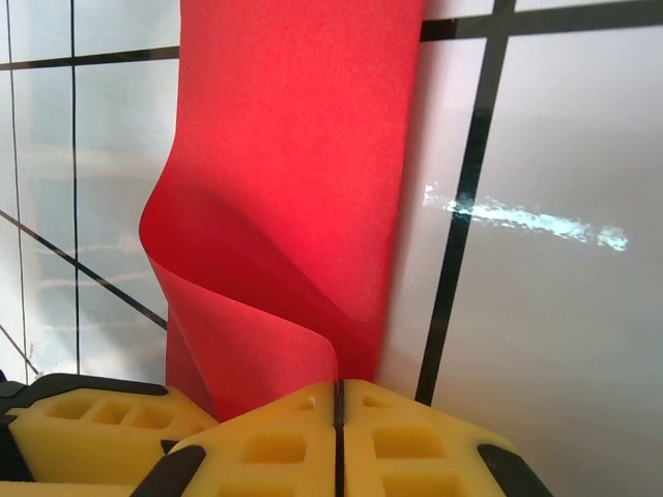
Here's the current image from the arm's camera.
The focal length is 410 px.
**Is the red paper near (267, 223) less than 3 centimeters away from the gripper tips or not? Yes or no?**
no

